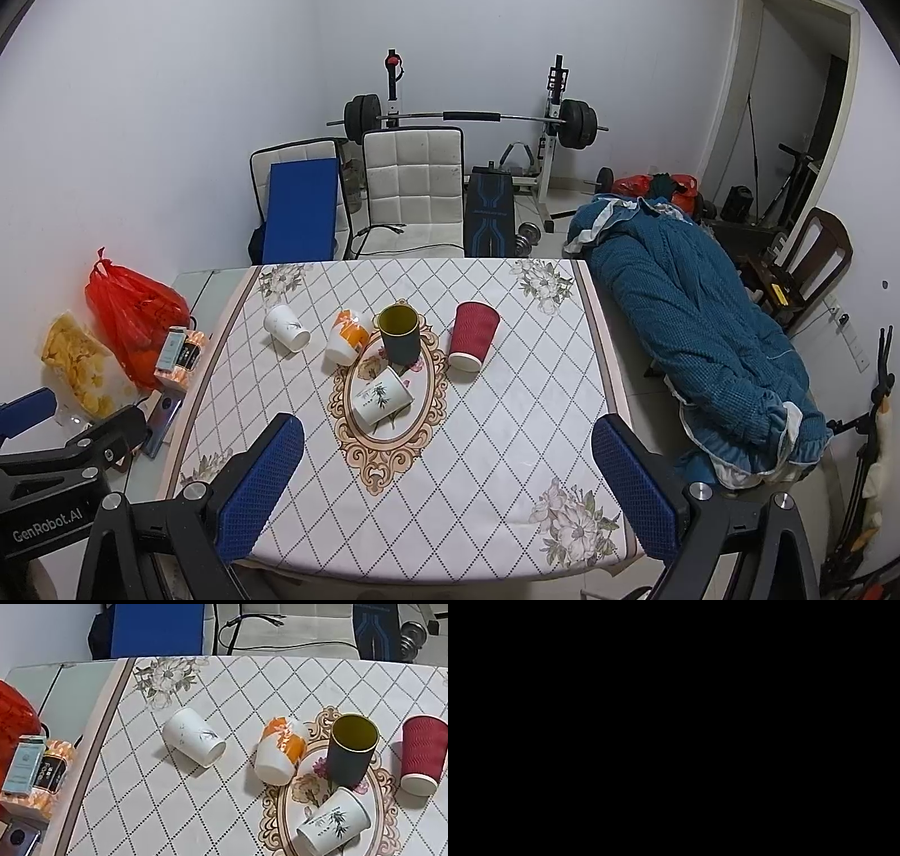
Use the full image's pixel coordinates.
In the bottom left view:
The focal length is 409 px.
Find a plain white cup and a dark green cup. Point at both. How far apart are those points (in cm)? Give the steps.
Plain white cup: pixel (195, 736), depth ≈ 64.5 cm
Dark green cup: pixel (354, 749), depth ≈ 60.8 cm
Offset across the image ≈ 24.8 cm
Depth offset = 64.5 − 60.8 = 3.7 cm
Distance = √(offset across the image² + depth offset²) = √(24.8² + 3.7²) = 25.1 cm
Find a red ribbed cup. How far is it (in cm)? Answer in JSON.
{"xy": [422, 756], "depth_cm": 59.0}
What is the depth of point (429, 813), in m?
0.607
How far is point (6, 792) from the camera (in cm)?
60.2
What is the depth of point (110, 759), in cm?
70.3
